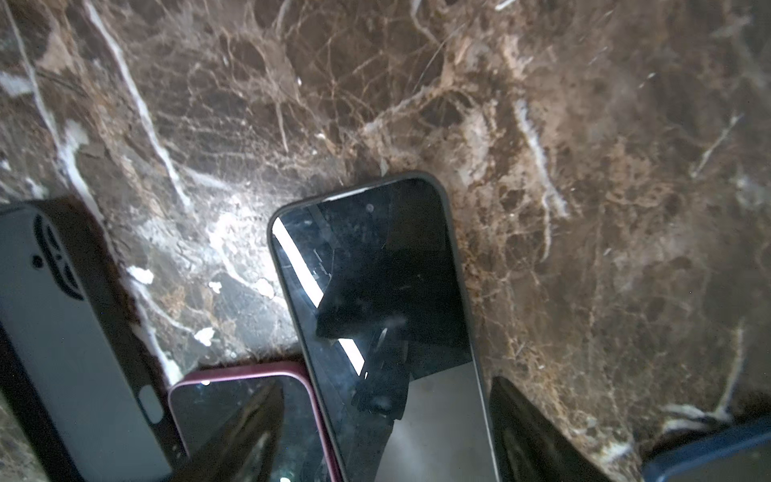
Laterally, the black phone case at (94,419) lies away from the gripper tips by 0.151 m to the left.
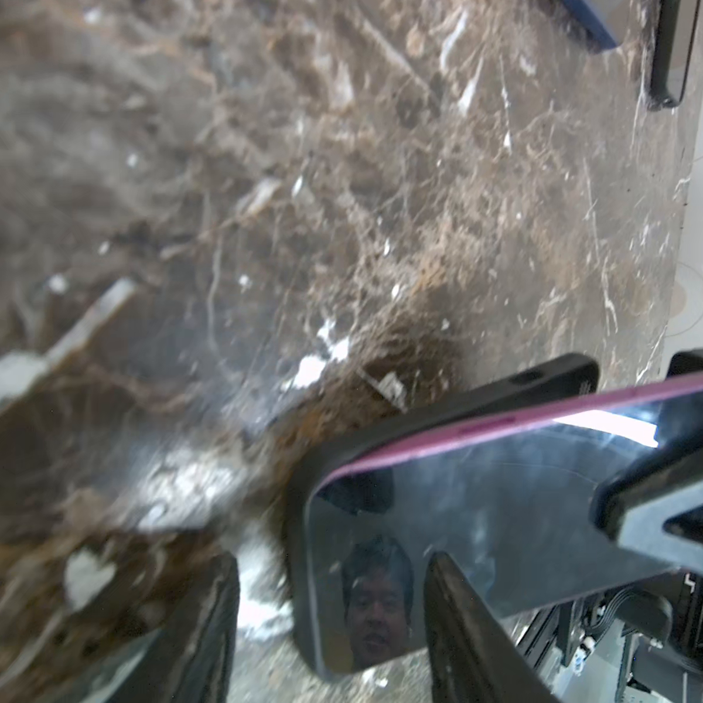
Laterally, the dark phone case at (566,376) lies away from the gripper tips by 0.089 m to the right.
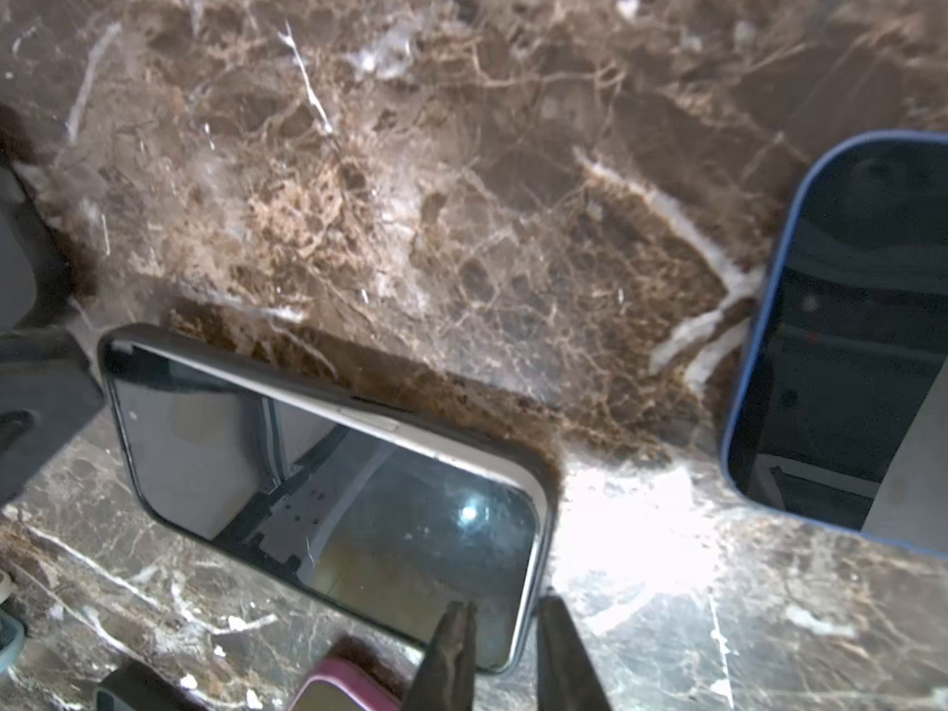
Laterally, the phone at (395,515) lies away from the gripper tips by 0.031 m to the left.
